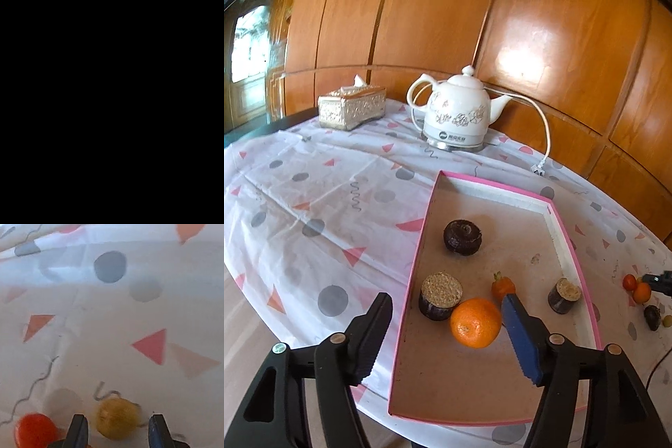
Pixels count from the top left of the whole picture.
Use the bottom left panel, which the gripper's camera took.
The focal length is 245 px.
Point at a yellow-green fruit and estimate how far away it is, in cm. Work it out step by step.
Location: (117, 419)
Edge pixels: (95, 418), (139, 418)
Size in the image = 139 - 95 = 44 px
Physical size ≈ 2.6 cm
Depth = focal length × physical size / size in the image = 245 × 2.6 / 44 = 14.5 cm
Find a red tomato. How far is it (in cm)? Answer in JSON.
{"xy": [34, 435], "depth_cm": 14.0}
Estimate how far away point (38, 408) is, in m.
0.170
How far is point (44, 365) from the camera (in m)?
0.186
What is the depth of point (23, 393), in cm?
17.9
